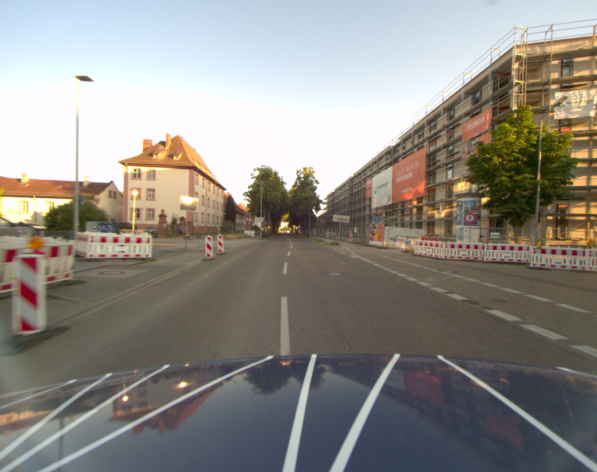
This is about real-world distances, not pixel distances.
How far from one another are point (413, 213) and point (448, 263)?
2166 centimetres

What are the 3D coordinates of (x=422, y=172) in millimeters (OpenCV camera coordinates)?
(15451, -7885, 29210)

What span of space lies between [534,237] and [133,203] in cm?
4988

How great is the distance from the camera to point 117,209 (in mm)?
46317

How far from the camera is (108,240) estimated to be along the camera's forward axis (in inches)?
424

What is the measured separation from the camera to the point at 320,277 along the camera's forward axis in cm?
872

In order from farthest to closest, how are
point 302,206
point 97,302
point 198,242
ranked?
point 302,206 → point 198,242 → point 97,302

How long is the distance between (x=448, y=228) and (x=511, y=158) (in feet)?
40.9

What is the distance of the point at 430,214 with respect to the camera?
96.0 ft

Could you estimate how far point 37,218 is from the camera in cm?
4158

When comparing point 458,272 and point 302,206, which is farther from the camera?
point 302,206

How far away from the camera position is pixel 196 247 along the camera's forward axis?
2026 centimetres

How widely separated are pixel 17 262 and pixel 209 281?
4067 millimetres

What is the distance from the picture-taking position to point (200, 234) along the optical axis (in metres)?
41.7

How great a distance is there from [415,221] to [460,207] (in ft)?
53.5

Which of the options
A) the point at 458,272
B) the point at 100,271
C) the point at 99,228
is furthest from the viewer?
the point at 99,228

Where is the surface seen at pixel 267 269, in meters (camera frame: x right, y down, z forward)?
(-1.27, 1.39, 10.49)

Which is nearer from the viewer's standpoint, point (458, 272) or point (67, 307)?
point (67, 307)

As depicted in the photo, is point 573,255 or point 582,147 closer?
point 573,255

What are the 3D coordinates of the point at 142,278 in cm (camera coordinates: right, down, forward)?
(-498, 137, 833)

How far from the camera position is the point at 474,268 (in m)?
11.7

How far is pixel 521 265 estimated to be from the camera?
1292 centimetres

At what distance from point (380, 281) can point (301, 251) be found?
1056cm
